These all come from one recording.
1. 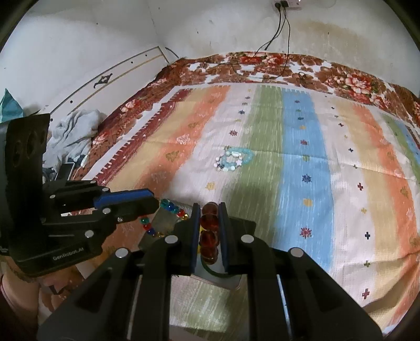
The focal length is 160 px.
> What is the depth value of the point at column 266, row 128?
0.417 meters.
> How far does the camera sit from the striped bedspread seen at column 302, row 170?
0.306 meters.
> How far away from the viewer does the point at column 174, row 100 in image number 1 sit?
0.655 meters.
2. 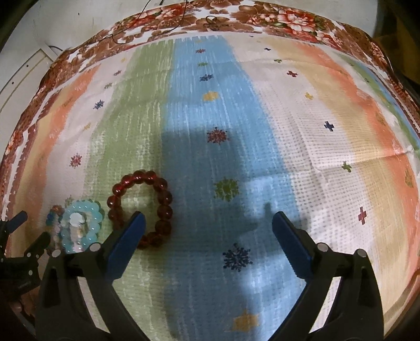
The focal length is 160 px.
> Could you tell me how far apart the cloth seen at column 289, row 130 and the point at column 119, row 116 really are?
0.220 meters.
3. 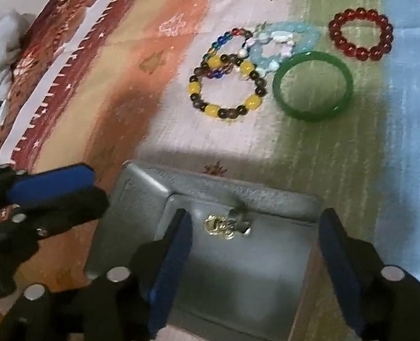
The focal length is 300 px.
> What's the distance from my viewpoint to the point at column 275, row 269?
0.205 meters.
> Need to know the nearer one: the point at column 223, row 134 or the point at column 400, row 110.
The point at column 400, row 110.
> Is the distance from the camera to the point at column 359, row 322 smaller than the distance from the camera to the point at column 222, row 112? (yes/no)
Yes.
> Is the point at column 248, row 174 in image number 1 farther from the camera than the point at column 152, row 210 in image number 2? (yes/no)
Yes.
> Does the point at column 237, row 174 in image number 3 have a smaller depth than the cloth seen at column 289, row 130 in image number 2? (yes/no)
No.
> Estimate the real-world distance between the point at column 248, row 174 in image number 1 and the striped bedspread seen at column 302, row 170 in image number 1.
0.121 meters.
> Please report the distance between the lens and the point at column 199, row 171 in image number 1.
0.358 meters.
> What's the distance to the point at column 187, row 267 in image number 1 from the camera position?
0.064 meters.
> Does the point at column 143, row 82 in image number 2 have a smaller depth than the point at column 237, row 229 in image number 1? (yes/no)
No.
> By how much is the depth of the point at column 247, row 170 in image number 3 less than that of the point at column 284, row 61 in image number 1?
0.474 meters.
